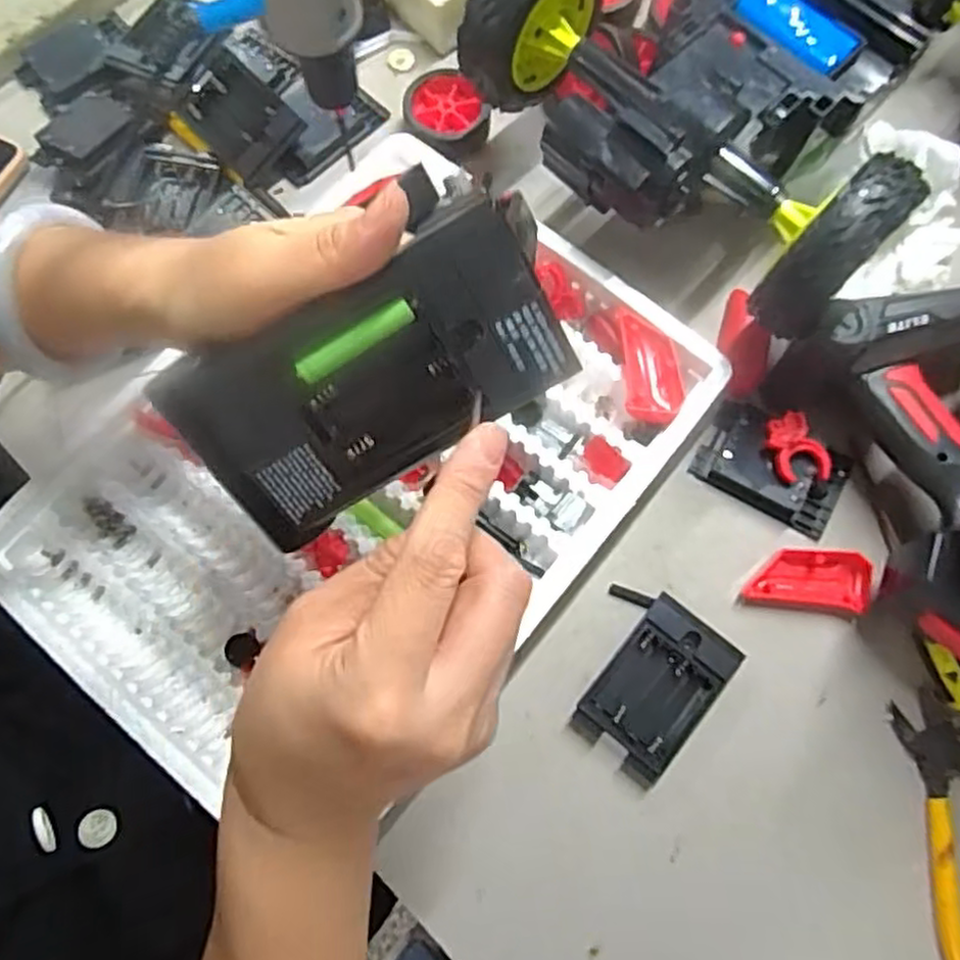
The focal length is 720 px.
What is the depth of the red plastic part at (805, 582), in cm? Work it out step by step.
Opposite edges: (741, 586), (870, 602)
Real span ≈ 7.1 cm
Span in the image = √((870 − 741)² + (602 − 586)²) = 130 px
Depth = focal length × real span / span in the image = 720 × 7.1 / 130 = 39.3 cm
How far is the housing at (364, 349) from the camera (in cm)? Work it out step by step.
Opposite edges: (206, 470), (533, 264)
Real span ≈ 13.4 cm
Span in the image = √((533 − 206)² + (470 − 264)²) = 386 px
Depth = focal length × real span / span in the image = 720 × 13.4 / 386 = 25.0 cm
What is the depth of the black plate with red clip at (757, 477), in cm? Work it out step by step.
Opposite edges: (698, 447), (831, 517)
Real span ≈ 8.5 cm
Span in the image = √((831 − 698)² + (517 − 447)²) = 150 px
Depth = focal length × real span / span in the image = 720 × 8.5 / 150 = 40.8 cm
